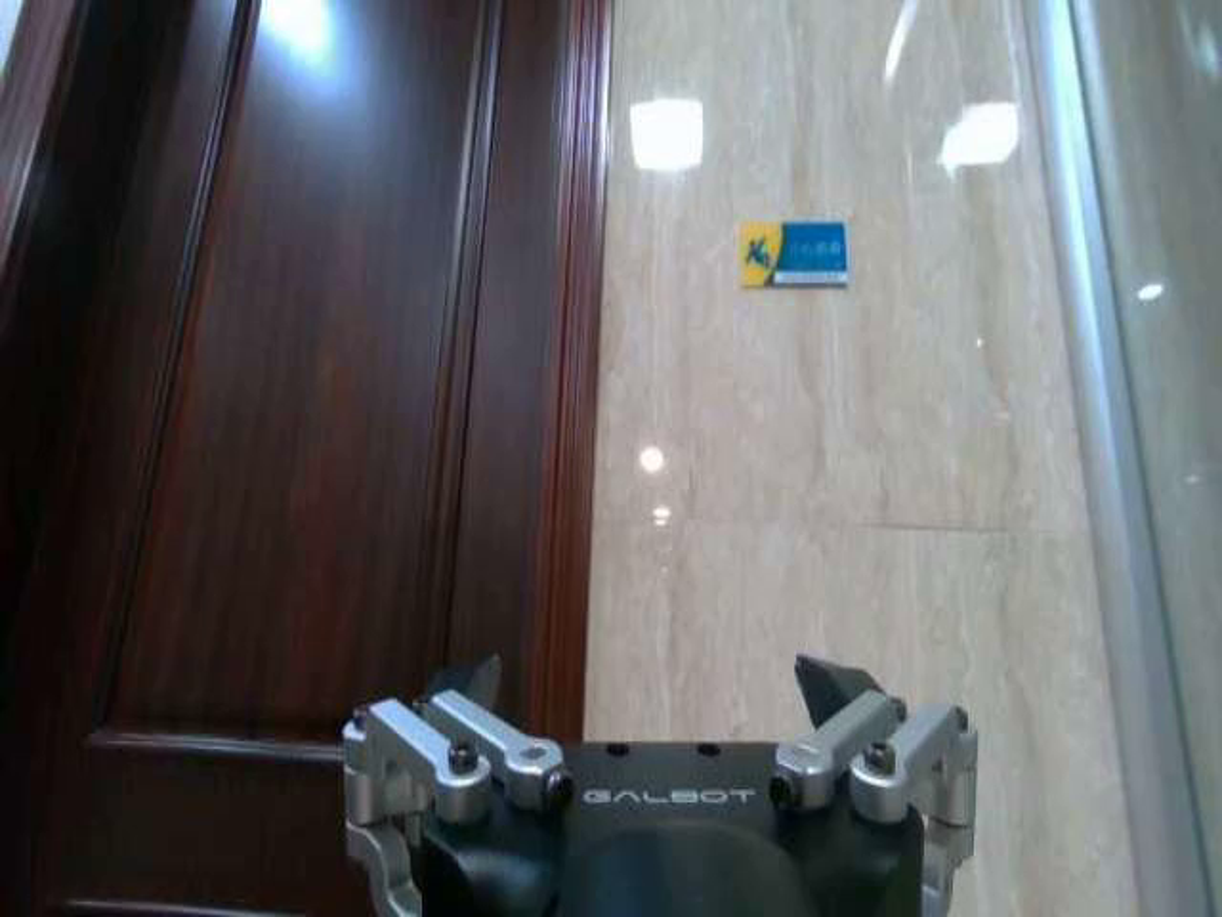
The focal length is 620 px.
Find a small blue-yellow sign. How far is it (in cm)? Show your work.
Pixel: (778, 253)
Edges: (739, 255), (846, 255)
Apparent size = 846 - 739 = 107 px
Real size: about 12.7 cm
Depth = focal length * real size / apparent size = 620 * 12.7 / 107 = 73.6 cm
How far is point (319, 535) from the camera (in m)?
0.832
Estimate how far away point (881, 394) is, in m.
0.702
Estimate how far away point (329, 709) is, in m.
0.779
